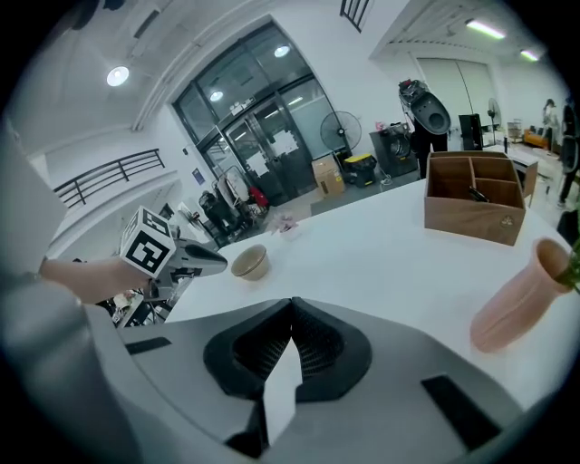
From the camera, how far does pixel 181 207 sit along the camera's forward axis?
3464 mm

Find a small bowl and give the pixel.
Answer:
(249, 264)

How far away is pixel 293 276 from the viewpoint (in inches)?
12.29

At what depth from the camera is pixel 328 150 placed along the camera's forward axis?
2.871m

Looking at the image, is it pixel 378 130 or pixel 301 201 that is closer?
pixel 378 130

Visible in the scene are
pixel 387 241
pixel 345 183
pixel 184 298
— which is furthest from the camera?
pixel 345 183

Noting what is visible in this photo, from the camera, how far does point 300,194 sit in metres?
3.532

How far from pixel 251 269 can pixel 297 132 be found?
11.014ft

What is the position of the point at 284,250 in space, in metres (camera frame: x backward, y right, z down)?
(-0.423, -0.020, 0.060)

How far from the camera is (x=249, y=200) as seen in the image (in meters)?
3.360

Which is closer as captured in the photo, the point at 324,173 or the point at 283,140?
the point at 324,173

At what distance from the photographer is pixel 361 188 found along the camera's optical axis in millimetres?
2269

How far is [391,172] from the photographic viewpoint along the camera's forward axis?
6.562 ft

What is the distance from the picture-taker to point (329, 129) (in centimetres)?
253.3

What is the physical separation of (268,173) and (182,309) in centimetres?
344.0

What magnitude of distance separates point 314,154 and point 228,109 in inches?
97.19

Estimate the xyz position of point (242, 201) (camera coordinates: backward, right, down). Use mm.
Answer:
(-3116, -1143, -707)

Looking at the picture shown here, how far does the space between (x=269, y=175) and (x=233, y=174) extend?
0.912 m
